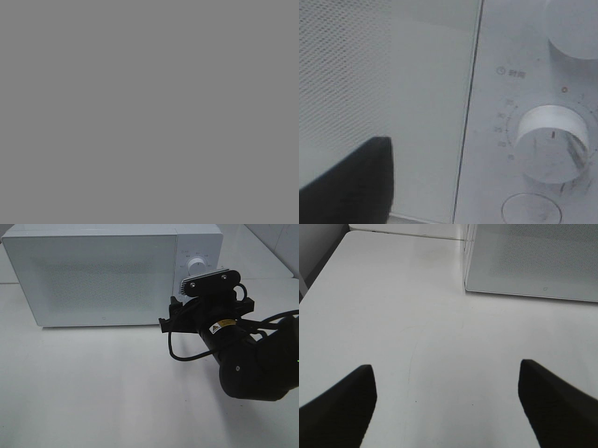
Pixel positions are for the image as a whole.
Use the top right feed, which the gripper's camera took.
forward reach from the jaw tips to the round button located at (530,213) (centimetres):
9.2
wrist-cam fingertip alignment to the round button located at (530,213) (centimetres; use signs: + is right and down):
(1.6, 10.0)
